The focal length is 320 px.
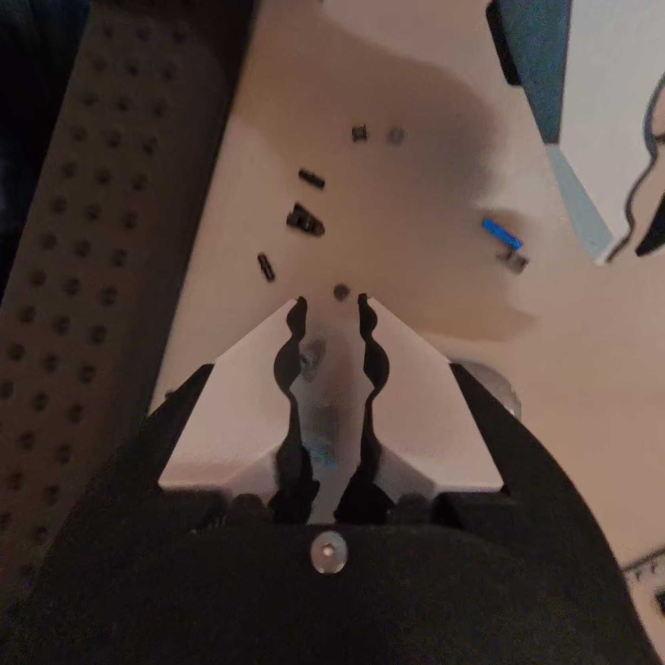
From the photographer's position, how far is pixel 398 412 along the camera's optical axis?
78 mm

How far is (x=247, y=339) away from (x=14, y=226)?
26.3 centimetres

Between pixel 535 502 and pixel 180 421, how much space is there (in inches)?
3.00

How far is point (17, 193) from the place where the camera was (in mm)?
246

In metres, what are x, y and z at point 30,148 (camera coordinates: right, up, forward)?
(-0.249, 0.151, 0.263)

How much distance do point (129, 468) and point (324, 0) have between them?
27.2 cm

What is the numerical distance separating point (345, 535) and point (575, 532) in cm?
4.0

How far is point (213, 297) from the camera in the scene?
194 mm

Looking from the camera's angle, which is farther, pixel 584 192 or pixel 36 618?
pixel 584 192

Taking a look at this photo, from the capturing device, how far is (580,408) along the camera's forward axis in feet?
0.555

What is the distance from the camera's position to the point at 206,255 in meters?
0.196

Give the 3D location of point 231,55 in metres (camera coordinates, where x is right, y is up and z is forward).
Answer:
(-0.061, 0.165, 0.190)

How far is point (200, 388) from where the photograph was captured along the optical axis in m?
0.084

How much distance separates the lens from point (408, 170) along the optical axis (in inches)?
7.36

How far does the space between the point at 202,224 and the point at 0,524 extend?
0.650ft

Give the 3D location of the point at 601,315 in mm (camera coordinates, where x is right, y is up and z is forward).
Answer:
(144, 9, 171)

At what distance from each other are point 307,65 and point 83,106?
13.4 centimetres

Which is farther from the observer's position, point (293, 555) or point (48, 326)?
point (48, 326)

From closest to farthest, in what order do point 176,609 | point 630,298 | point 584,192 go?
1. point 176,609
2. point 584,192
3. point 630,298

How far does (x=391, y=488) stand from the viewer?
0.073 m

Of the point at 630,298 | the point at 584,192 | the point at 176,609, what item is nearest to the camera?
the point at 176,609

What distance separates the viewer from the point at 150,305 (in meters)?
0.181

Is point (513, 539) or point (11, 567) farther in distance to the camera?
point (11, 567)
